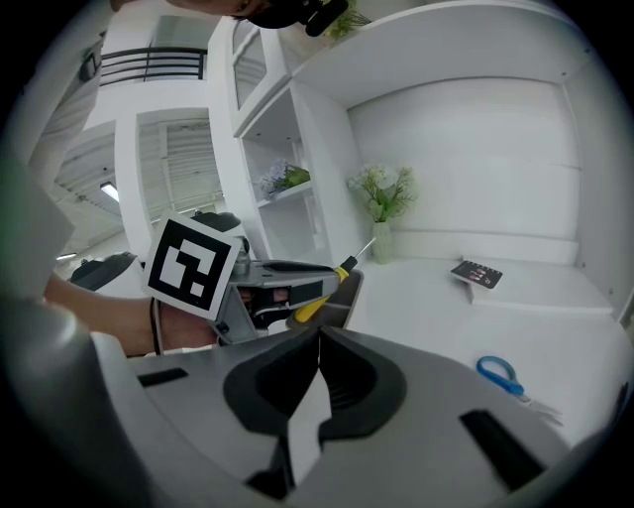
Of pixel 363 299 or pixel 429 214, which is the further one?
pixel 429 214

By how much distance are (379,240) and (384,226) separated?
41 mm

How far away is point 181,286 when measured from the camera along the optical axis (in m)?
0.081

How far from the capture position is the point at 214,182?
3159 mm

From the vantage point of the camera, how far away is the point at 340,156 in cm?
34.9

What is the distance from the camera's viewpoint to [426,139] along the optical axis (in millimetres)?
294

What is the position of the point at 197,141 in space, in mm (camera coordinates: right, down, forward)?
(-2006, -1856, 1685)

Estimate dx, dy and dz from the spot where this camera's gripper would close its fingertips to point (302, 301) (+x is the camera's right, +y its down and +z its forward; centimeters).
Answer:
(-1.1, -0.5, 4.2)

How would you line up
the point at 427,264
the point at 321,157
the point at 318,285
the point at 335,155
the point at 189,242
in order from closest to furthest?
the point at 189,242, the point at 318,285, the point at 321,157, the point at 335,155, the point at 427,264

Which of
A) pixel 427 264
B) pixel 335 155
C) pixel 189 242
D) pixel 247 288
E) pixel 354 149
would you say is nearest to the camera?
pixel 189 242

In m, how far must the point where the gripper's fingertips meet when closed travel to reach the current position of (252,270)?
0.079

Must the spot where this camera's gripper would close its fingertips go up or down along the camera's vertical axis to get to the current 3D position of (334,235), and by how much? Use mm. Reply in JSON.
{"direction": "up", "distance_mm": 97}

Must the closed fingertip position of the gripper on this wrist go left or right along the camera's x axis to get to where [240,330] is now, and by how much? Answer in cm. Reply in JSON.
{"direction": "left", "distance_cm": 5.8}

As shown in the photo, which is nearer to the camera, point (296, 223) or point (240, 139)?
point (240, 139)

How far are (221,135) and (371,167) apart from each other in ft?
4.604

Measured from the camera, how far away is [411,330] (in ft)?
0.671

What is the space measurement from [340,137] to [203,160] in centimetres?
361.9

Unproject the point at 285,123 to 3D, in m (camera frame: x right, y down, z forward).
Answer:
(-0.108, -0.414, 0.378)

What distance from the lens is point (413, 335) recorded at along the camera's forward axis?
19.5 centimetres

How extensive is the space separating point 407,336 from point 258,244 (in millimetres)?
1100

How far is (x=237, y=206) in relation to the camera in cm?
113.1

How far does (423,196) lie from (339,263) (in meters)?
0.311

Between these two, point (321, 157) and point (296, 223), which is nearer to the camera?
point (321, 157)

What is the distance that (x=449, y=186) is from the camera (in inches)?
12.11

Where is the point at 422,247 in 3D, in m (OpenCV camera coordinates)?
(0.309, -0.022, 0.401)

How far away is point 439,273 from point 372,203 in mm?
243

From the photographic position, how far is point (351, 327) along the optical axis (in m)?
0.248
